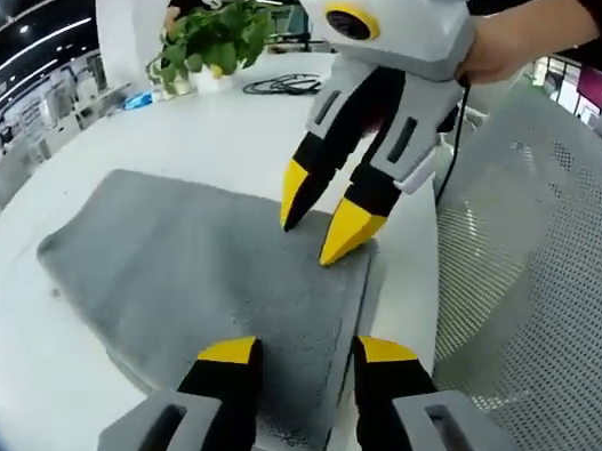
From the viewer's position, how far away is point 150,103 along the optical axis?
655 millimetres

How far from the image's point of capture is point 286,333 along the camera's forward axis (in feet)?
0.430

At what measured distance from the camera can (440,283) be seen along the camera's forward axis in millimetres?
174

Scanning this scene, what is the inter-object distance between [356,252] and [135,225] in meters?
0.209

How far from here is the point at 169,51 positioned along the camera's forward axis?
0.460 m

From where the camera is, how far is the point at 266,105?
0.468 meters

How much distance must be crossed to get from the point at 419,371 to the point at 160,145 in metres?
0.466

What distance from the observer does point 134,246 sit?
0.602 ft

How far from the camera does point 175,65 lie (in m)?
0.488

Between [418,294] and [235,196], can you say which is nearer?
[418,294]

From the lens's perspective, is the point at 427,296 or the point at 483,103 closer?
the point at 427,296

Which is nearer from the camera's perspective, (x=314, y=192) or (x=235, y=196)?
(x=314, y=192)

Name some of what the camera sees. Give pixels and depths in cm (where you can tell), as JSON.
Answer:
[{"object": "grey towel", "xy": [206, 278], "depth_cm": 16.1}, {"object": "white mesh chair", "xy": [543, 283]}, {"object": "white table", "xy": [206, 134], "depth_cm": 37.8}, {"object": "potted plant", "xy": [214, 38], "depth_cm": 45.7}, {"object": "black cable", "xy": [279, 86]}]

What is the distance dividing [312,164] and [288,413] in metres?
0.150

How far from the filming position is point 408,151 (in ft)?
0.359

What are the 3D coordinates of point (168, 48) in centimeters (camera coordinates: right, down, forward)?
(-37.5, -48.6, 45.9)

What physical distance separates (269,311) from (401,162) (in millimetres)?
113

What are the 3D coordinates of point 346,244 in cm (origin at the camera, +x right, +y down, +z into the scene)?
(2.7, 1.1, 14.2)
